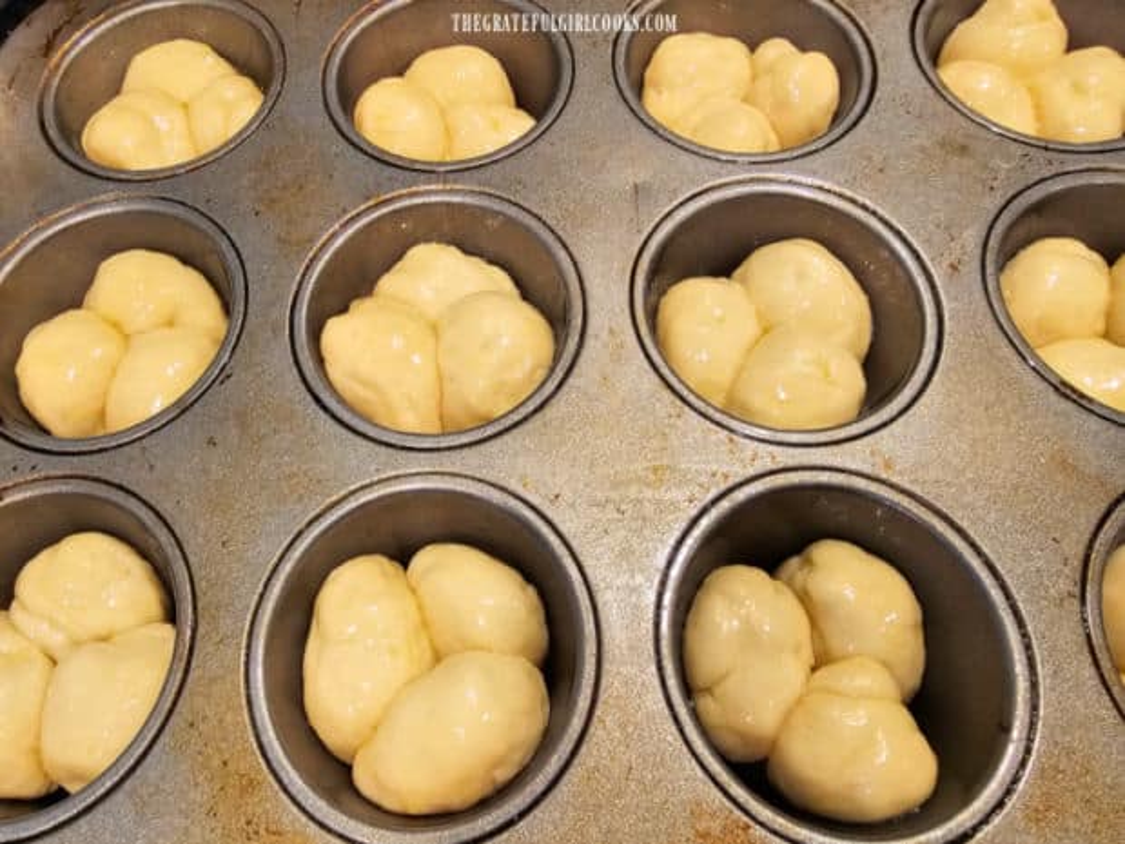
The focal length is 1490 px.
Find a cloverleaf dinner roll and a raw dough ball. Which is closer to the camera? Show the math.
Cloverleaf dinner roll: at (438, 343), depth ~ 33.4 cm
Raw dough ball: at (361, 650), depth ~ 29.2 cm
Depths: 29.2 < 33.4
Closer: raw dough ball
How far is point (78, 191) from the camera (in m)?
0.35
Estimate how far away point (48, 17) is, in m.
0.38
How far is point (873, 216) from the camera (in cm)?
34.0
